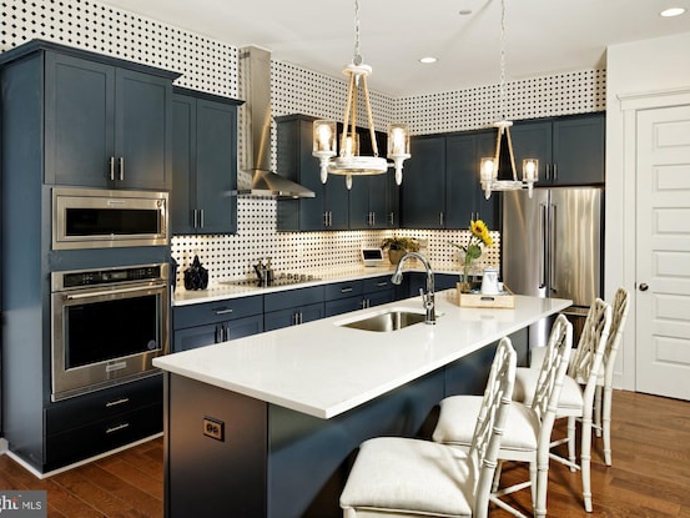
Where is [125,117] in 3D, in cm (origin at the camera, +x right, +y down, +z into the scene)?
(-137, -88, 356)

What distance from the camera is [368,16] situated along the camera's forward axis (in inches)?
165

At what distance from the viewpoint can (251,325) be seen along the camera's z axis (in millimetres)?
4450

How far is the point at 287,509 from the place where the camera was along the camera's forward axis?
2001 mm

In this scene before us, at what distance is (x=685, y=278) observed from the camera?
457 centimetres

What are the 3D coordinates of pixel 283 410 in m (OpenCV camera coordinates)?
(-0.21, 0.53, 1.97)

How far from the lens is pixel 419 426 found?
2.73 metres

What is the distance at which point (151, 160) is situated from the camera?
372 centimetres

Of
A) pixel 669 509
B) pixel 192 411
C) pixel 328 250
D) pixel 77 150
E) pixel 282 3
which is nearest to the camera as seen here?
pixel 192 411

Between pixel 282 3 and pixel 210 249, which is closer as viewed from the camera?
pixel 282 3

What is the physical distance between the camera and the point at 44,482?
3.21 metres

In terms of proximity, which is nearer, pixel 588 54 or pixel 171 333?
pixel 171 333

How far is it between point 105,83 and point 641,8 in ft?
12.0

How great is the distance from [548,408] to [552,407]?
0.7 inches

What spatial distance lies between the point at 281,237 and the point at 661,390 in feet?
12.0

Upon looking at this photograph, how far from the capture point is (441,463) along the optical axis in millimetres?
2010

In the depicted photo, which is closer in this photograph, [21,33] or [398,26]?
[21,33]

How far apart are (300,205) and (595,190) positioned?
270 centimetres

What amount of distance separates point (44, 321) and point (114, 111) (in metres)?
1.32

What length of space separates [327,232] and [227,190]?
172 centimetres

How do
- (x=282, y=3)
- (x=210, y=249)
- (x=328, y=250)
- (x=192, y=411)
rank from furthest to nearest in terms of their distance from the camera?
1. (x=328, y=250)
2. (x=210, y=249)
3. (x=282, y=3)
4. (x=192, y=411)

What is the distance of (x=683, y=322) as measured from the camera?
15.1ft

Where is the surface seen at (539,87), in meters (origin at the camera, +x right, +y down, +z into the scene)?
(2.04, -1.79, 5.81)
